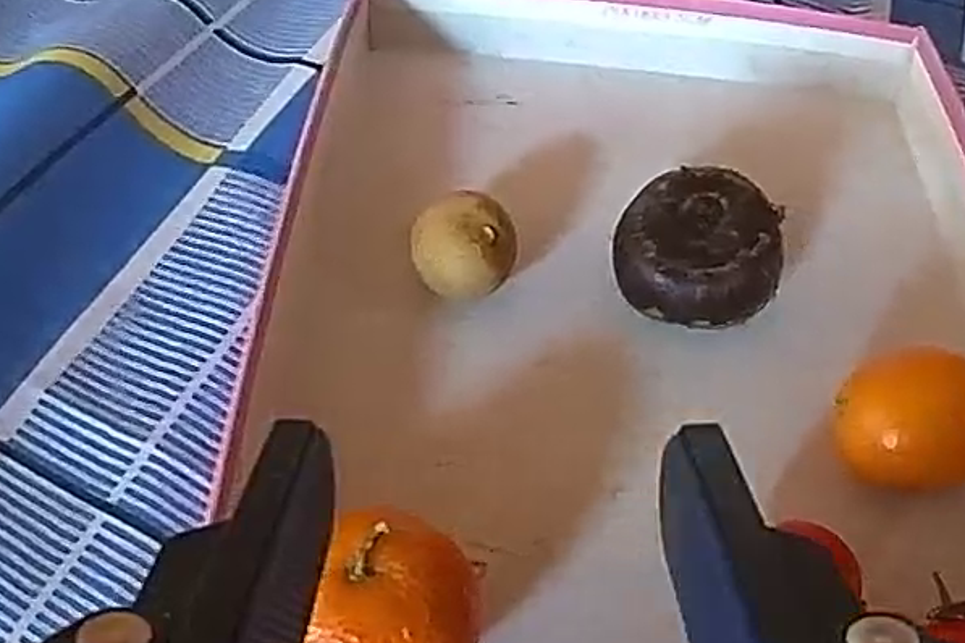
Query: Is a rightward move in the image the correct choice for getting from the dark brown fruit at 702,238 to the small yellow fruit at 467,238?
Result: no
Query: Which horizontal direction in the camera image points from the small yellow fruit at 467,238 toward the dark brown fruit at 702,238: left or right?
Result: right
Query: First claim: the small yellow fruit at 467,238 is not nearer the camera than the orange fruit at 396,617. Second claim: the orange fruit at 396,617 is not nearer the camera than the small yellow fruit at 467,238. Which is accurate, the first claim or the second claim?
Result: the first claim
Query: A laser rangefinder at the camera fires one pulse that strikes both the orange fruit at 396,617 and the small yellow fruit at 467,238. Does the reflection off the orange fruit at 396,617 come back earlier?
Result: yes
